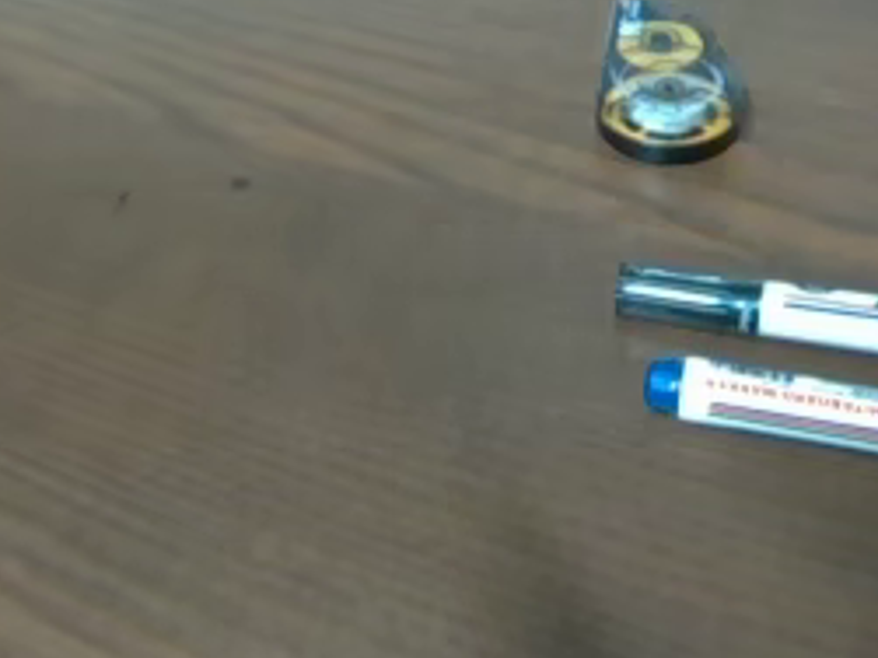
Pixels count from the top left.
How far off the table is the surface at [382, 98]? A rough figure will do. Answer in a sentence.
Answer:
Relative to the table, the height of the surface at [382, 98] is 0 cm.
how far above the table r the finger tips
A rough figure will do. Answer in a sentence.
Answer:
The fingertips are 15 cm off the table.
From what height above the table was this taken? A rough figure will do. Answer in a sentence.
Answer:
The lens's height over the table is 24 cm.
